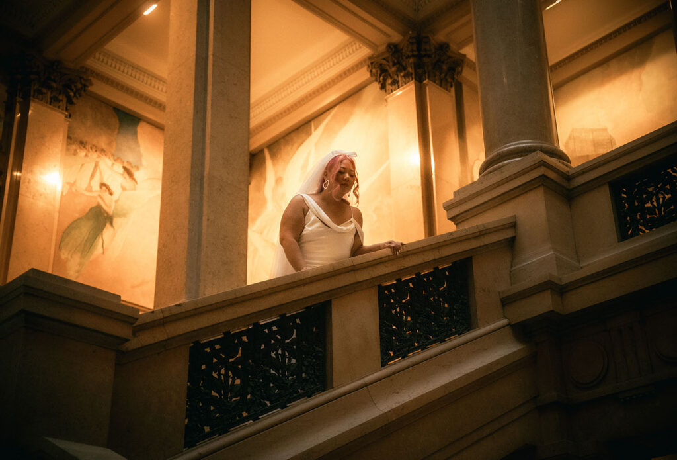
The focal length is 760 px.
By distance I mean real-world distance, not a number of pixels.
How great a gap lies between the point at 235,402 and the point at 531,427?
2043mm

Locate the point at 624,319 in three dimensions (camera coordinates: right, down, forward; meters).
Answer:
(1.80, 0.56, 4.76)

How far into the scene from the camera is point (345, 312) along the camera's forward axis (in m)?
4.41

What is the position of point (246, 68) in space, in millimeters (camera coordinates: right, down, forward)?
(-1001, -1763, 8281)

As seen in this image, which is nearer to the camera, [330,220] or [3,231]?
[330,220]

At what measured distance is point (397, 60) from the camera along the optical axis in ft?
42.2

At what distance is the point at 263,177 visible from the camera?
607 inches

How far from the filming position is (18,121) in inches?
474

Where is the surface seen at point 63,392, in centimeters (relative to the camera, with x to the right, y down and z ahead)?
(-116, 69, 321)

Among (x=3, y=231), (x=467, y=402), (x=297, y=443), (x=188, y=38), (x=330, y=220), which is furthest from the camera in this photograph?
(x=3, y=231)

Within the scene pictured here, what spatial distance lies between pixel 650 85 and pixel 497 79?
6820mm

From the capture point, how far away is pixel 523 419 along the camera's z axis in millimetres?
4789

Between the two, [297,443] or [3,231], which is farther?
[3,231]

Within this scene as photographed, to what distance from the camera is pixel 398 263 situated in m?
4.77

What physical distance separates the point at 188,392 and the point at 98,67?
11.2 metres

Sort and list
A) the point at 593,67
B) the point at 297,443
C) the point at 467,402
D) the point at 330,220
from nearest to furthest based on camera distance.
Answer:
the point at 297,443 → the point at 467,402 → the point at 330,220 → the point at 593,67

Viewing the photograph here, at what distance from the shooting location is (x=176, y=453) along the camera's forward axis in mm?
3533

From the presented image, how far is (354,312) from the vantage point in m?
4.45

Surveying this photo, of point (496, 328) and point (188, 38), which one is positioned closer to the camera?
point (496, 328)

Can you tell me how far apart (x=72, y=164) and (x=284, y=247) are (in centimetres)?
903

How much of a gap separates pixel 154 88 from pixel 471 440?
1151 cm

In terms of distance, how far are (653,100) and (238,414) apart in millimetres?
10493

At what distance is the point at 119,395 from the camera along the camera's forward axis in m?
3.49
